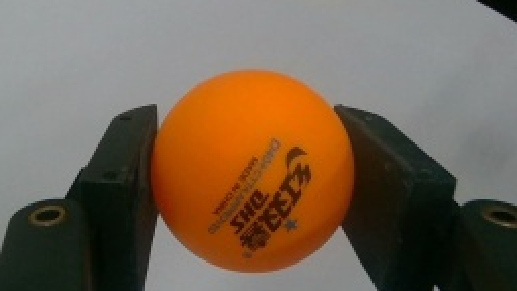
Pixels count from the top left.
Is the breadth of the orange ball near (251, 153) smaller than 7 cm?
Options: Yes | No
Yes
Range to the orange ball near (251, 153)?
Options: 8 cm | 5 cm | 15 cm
8 cm
